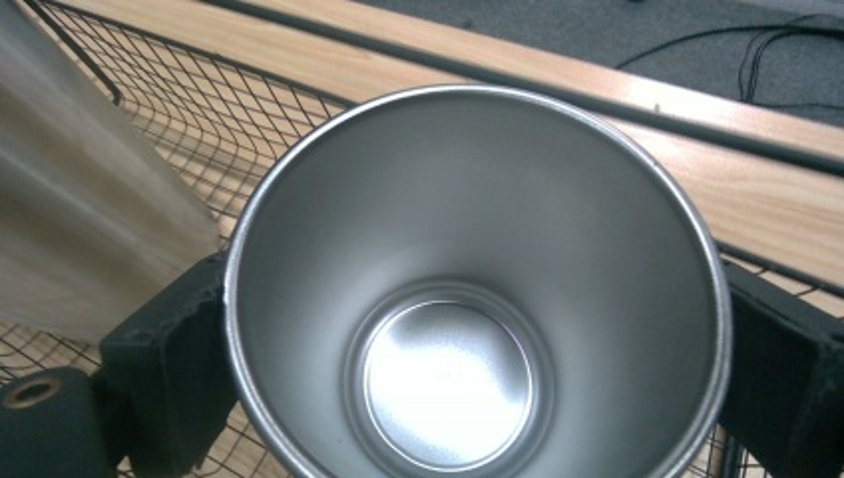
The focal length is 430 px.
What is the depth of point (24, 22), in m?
0.12
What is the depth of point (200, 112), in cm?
26.6
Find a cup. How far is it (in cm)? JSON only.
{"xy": [478, 230], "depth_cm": 10.1}
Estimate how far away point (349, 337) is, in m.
0.10
